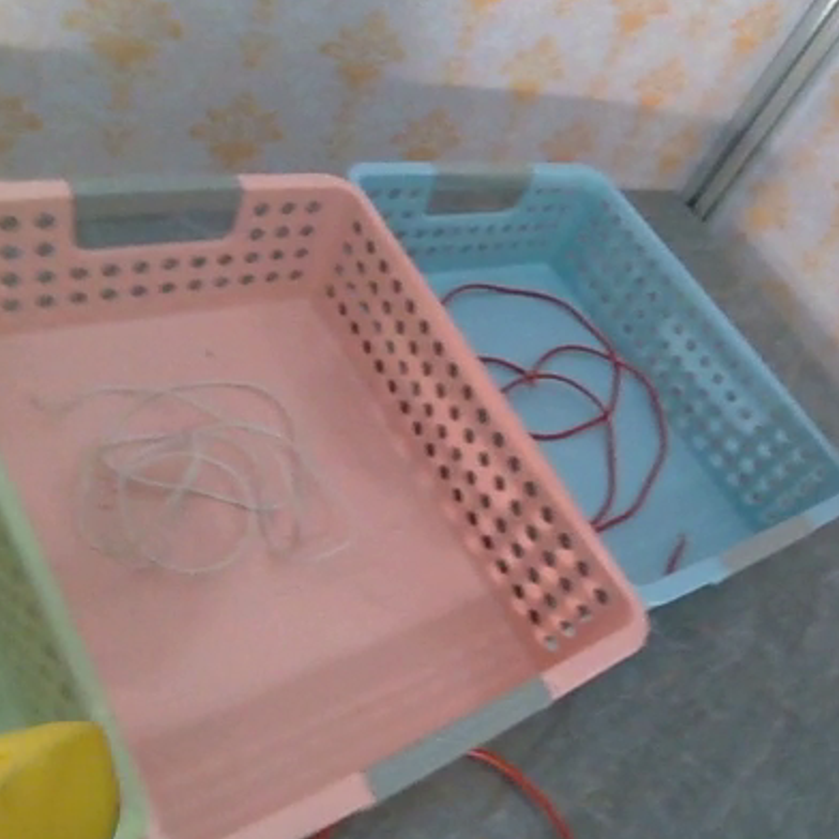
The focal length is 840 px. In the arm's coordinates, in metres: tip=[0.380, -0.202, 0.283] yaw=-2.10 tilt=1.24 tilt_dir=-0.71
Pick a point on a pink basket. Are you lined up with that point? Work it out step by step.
Pink basket: pixel (459, 469)
Where the gripper would land if lowered vertically: below the picture
Error right in the picture ≈ 0.075 m
Error up in the picture ≈ 0.248 m
Picture right, in the arm's axes = (cos(yaw), sin(yaw)) = (cos(-2.10), sin(-2.10)) = (-0.505, -0.863)
Picture up, in the arm's axes = (-sin(yaw), cos(yaw)) = (0.863, -0.505)
Move = error right × picture right + error up × picture up = 0.075 × (-0.505, -0.863) + 0.248 × (0.863, -0.505) = (0.176, -0.190) m
Target = tip + move = (0.380, -0.202) + (0.176, -0.190) = (0.556, -0.392) m
Length of the move = √(0.176² + (-0.190)²) = 0.259 m
Lined up (within 0.02 m)? 0.259 ≥ 0.02, so no
